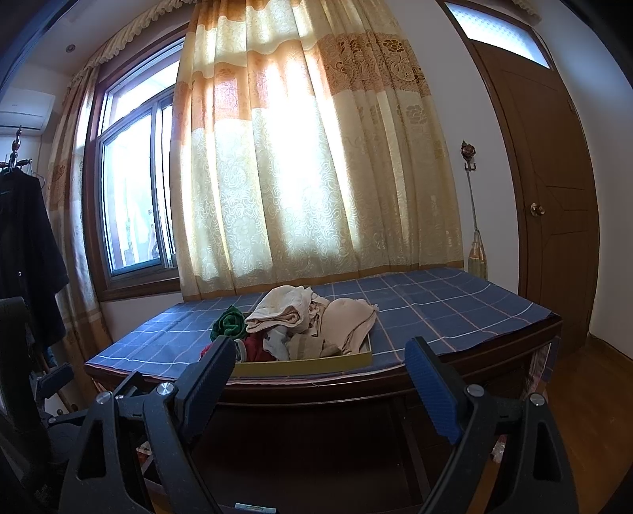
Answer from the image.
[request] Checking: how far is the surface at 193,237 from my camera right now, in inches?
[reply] 34.9 in
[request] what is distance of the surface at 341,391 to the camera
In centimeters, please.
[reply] 34.7 cm
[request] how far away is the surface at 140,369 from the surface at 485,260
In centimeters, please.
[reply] 118.6 cm
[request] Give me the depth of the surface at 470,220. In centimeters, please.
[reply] 83.7 cm
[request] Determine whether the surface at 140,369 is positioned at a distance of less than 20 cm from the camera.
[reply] nope
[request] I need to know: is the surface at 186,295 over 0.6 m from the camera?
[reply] yep
